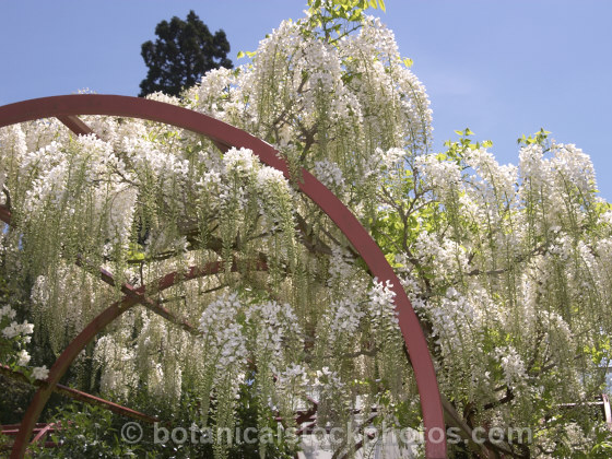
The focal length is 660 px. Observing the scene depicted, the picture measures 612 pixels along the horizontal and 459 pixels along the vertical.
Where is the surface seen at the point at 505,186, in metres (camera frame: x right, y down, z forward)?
(1.11, -0.24, 3.66)

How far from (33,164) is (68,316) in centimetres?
215

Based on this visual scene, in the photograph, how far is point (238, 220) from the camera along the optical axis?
3.09 metres

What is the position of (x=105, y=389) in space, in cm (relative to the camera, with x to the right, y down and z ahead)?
(-212, 169, 698)

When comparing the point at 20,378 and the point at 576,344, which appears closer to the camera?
the point at 576,344

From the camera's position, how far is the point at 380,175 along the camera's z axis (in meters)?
3.88

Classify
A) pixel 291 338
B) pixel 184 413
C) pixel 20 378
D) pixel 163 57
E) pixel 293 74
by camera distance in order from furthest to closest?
pixel 163 57 → pixel 184 413 → pixel 20 378 → pixel 293 74 → pixel 291 338

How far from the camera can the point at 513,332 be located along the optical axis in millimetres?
3672

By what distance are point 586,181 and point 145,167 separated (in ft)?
7.74

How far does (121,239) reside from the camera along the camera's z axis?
3335mm

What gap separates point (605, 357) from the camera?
4895mm

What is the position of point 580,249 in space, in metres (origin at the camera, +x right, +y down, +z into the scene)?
(1.50, 0.11, 3.58)

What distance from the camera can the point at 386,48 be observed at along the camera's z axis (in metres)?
3.89

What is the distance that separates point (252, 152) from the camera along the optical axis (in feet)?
10.7

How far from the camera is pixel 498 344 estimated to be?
4.40 m

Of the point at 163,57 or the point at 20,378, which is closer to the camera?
the point at 20,378

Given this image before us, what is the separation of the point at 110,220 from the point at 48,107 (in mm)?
670

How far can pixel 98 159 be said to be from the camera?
10.9 ft

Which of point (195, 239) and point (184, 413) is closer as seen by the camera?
point (195, 239)

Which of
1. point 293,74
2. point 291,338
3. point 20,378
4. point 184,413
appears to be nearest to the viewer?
point 291,338

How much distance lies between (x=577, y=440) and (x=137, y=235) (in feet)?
10.7

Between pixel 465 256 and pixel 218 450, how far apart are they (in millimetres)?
1744

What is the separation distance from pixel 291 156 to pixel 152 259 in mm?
1242
